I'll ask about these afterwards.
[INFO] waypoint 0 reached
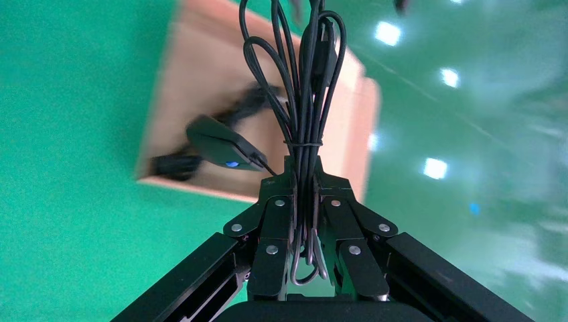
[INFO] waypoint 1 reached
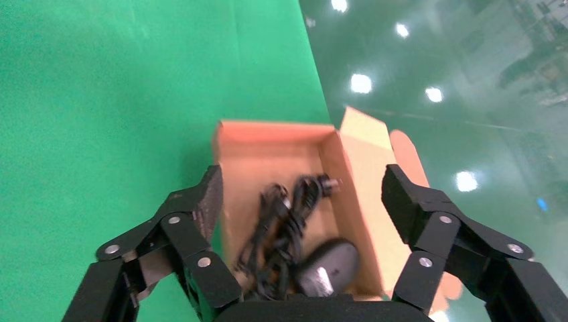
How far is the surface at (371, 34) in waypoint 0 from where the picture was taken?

around 22.8 inches

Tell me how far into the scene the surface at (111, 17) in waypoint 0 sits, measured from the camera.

around 13.3 inches

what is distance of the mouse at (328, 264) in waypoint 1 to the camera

around 14.1 inches

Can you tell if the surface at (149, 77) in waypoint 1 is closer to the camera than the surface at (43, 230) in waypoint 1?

no

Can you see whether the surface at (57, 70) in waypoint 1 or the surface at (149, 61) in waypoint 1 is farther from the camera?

the surface at (149, 61) in waypoint 1

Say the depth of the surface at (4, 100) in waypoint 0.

around 11.3 inches

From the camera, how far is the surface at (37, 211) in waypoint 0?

around 11.9 inches

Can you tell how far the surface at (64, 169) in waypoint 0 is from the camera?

around 12.3 inches

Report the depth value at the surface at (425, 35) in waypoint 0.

around 26.9 inches

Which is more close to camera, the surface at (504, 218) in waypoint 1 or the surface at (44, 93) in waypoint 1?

the surface at (44, 93) in waypoint 1

